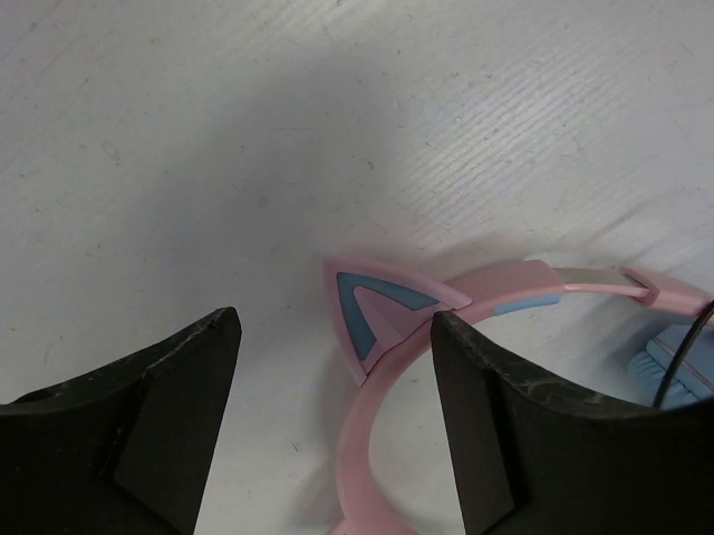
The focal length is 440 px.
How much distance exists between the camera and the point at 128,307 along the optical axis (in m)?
0.18

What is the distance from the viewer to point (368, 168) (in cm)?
15.8

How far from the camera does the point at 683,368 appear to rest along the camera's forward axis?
6.44 inches

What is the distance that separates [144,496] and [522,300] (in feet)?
0.44

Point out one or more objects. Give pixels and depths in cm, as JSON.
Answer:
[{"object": "headphones", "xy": [379, 307], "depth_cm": 16.7}]

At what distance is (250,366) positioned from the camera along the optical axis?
19.1 cm

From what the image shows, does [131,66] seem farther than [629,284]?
No

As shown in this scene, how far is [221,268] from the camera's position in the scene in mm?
171

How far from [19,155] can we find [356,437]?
174 mm

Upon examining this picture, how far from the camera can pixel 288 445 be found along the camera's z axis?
21.1 centimetres

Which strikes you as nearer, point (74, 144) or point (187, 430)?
point (187, 430)

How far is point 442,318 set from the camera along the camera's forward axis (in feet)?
0.44

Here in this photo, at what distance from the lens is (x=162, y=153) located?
0.15 m

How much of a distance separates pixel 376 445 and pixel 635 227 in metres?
0.15

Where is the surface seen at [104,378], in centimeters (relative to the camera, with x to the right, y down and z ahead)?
(-4.9, 2.2, 8.8)

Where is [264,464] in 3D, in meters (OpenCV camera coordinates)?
(-0.041, 0.095, 0.216)

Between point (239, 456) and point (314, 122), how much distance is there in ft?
0.53
